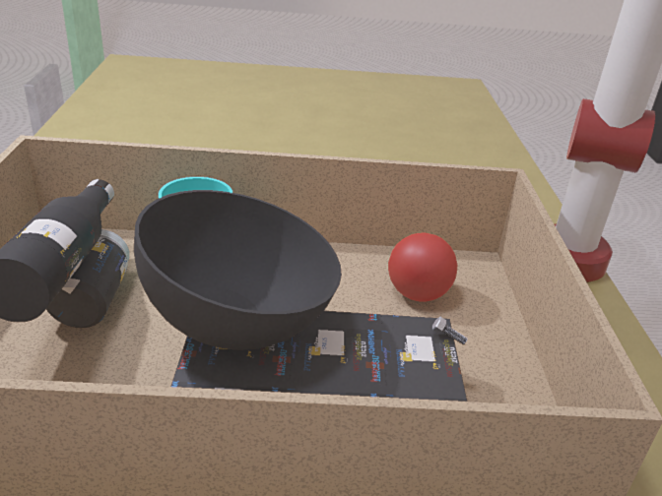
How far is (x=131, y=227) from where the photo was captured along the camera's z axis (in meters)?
0.823

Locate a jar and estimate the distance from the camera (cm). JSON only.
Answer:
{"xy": [93, 283], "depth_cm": 63.7}

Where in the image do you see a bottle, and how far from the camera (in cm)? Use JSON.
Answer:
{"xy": [42, 255], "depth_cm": 54.5}

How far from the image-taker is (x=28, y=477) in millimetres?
483

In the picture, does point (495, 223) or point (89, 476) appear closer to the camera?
point (89, 476)

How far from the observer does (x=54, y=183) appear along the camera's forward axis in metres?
0.789

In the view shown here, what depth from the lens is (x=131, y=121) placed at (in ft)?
3.685

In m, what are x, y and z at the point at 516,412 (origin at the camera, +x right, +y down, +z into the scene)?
(0.128, 0.114, 0.445)

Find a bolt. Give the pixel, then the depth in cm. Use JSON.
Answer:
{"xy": [447, 330], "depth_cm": 58.9}

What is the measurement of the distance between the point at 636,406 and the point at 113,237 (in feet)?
1.752

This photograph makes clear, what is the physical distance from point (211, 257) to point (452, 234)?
0.341 meters

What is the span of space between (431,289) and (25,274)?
399 mm

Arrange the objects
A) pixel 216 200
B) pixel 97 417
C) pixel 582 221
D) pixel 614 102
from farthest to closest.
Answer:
pixel 582 221 > pixel 614 102 > pixel 216 200 > pixel 97 417

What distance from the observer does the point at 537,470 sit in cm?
47.8

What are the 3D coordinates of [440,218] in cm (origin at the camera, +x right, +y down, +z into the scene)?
(13.8, -3.7, 81.4)

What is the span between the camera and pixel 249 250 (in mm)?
630

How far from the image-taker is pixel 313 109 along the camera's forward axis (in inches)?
48.53

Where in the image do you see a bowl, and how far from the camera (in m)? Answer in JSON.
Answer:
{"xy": [232, 268], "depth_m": 0.625}

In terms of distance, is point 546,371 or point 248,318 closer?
point 248,318

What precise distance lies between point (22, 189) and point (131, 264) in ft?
0.503

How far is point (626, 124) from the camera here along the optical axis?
703mm
